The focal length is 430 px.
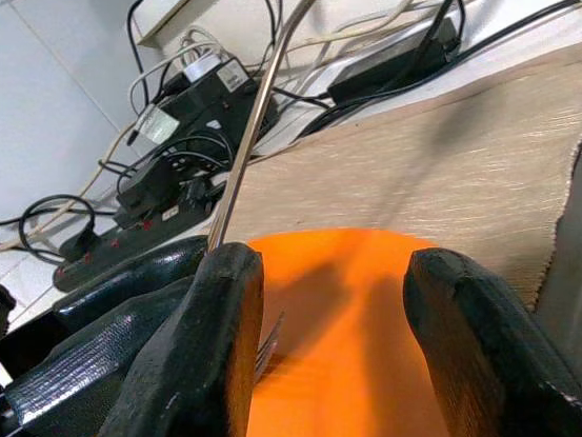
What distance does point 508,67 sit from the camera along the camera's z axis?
29.4cm

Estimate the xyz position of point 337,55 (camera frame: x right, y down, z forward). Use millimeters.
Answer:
(57, -200, 515)

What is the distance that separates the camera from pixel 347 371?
0.533 ft

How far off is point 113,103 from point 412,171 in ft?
1.933

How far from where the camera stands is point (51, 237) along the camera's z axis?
65.9 centimetres

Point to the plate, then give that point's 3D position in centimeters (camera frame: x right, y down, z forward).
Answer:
[357,378], at (2.5, 6.0, 15.6)

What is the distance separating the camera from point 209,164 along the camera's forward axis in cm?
53.5

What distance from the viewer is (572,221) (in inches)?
6.58

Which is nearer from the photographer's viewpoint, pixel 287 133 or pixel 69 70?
pixel 287 133

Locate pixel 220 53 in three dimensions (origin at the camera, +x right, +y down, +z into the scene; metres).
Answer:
(-0.097, -0.229, 0.588)

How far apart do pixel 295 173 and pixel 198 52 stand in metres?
0.351

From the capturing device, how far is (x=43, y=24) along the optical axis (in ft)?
2.152

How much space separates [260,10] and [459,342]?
55.9 cm

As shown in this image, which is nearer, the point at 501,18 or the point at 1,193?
the point at 501,18

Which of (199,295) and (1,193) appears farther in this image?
(1,193)

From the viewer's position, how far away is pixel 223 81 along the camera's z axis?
0.568 m

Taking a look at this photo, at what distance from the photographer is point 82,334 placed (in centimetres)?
10.6
